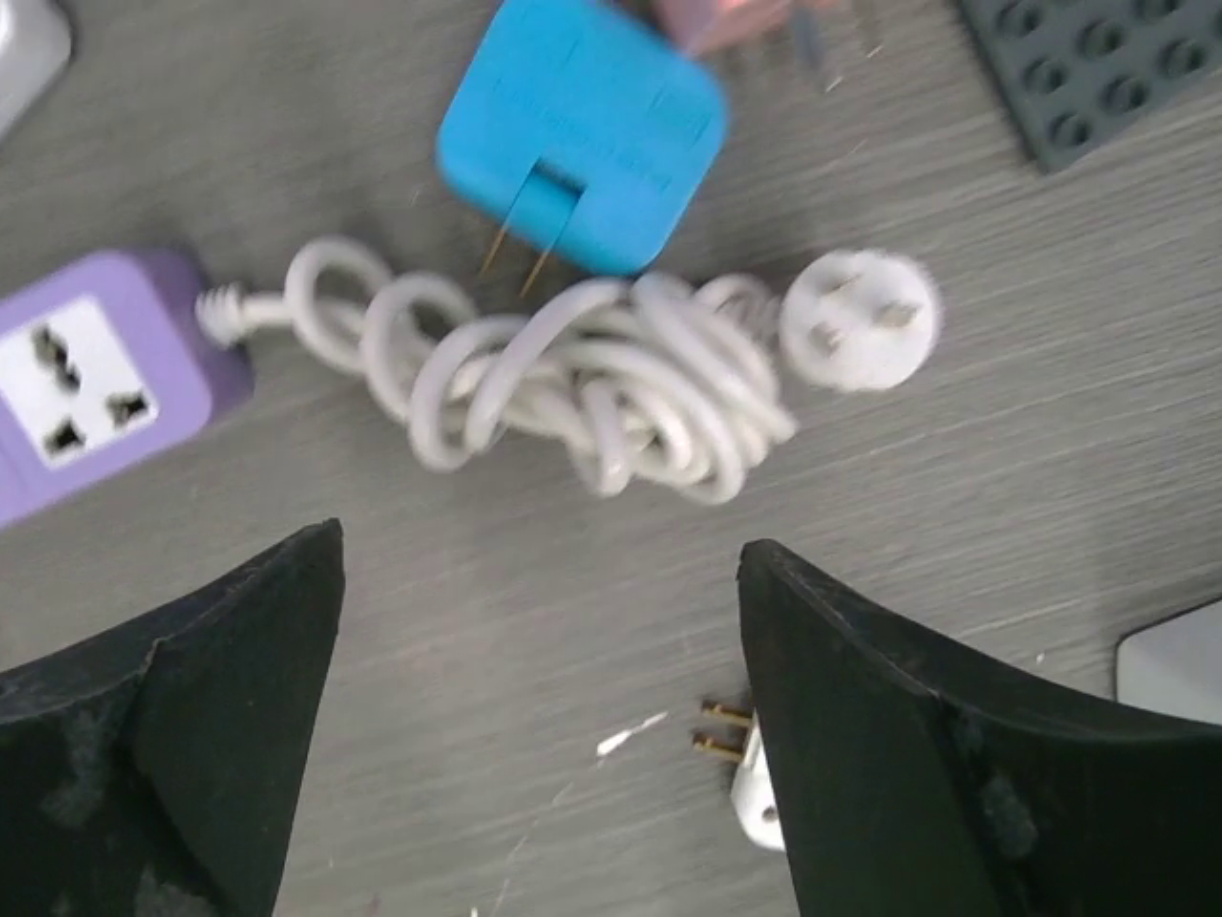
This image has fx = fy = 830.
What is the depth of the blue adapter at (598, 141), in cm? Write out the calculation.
Actual size ≈ 6.4 cm
Opposite edges: (470, 68), (692, 195)
Size in pixels = √((692 - 470)² + (195 - 68)²) = 256 px
Distance = focal length · actual size / size in pixels = 830 · 6.4 / 256 = 20.8 cm
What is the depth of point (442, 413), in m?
0.201
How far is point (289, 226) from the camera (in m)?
0.227
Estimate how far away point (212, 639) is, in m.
0.098
